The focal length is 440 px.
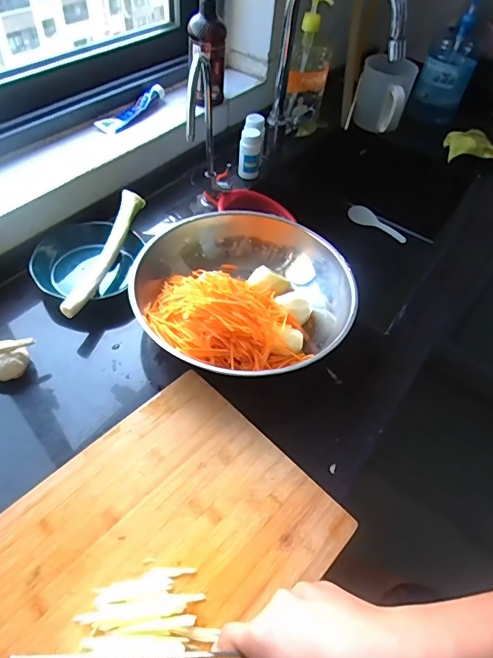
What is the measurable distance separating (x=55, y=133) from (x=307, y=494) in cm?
71.3

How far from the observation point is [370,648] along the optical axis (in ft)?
0.886

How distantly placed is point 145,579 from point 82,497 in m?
0.108

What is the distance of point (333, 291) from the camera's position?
0.666 m

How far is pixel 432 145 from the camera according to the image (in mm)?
1058

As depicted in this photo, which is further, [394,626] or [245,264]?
[245,264]

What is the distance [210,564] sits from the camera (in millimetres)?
432

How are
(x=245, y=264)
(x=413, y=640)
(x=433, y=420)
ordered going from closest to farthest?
(x=413, y=640)
(x=245, y=264)
(x=433, y=420)

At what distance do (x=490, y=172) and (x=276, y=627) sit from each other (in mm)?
1055

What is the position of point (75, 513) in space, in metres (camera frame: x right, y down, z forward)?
(-0.176, 0.190, 0.455)

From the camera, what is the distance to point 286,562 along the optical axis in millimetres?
440

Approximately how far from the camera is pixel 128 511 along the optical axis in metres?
0.460

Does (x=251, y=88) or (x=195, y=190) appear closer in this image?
(x=195, y=190)

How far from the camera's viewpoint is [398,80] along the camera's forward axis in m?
1.011

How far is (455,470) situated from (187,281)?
1574 mm

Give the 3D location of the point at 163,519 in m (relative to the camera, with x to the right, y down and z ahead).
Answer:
(-0.085, 0.196, 0.456)

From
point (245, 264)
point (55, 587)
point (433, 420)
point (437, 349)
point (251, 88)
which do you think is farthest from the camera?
point (433, 420)

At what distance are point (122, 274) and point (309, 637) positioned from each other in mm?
561

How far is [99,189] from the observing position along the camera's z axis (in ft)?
2.476

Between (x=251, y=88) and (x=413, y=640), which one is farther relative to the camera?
(x=251, y=88)

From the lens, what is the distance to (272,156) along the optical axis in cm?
96.4

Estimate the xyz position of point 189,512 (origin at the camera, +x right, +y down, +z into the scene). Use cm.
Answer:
(-6.0, 19.2, 46.2)

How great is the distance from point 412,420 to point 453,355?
0.391 metres
